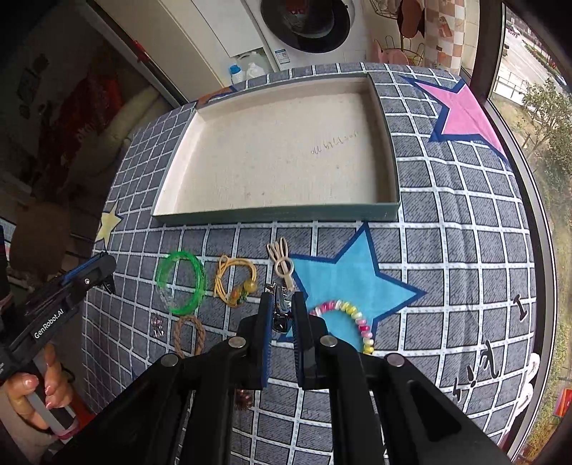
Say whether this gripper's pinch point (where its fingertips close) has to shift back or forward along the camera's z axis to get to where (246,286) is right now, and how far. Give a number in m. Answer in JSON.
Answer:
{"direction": "forward", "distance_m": 0.080}

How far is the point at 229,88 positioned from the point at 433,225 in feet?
1.361

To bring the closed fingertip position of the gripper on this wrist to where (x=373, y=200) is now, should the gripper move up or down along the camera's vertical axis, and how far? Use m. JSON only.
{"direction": "up", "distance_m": 0.080}

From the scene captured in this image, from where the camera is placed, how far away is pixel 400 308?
16.6 centimetres

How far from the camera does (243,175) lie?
10.25 inches

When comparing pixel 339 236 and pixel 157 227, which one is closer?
pixel 339 236

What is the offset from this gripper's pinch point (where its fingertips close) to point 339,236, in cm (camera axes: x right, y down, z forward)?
(5.5, -4.4, 7.5)

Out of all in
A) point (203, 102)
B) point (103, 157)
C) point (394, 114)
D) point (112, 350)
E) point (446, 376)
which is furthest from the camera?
point (103, 157)

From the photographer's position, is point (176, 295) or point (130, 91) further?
point (130, 91)

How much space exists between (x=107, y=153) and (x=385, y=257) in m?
1.332

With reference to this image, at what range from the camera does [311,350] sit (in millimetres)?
71

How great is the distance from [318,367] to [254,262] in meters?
0.167

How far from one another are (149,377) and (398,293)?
18.8cm

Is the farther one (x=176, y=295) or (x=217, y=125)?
(x=217, y=125)

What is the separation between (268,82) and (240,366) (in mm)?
417

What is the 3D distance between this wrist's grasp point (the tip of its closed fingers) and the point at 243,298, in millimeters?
88

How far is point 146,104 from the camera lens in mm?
901

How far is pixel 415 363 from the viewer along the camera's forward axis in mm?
145

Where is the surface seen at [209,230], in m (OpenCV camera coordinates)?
(-0.086, -0.016, 0.257)

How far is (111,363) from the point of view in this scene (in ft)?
0.853

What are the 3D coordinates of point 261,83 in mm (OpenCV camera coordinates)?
(-33, -293, 323)

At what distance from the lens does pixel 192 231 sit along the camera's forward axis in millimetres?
266

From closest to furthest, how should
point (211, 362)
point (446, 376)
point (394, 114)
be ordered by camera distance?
1. point (211, 362)
2. point (446, 376)
3. point (394, 114)

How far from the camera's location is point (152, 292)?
26.2cm

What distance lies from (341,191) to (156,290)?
0.860 feet

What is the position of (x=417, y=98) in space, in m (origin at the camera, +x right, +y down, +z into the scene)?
(0.197, -0.209, 0.216)

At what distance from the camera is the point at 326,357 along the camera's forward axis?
0.227 feet
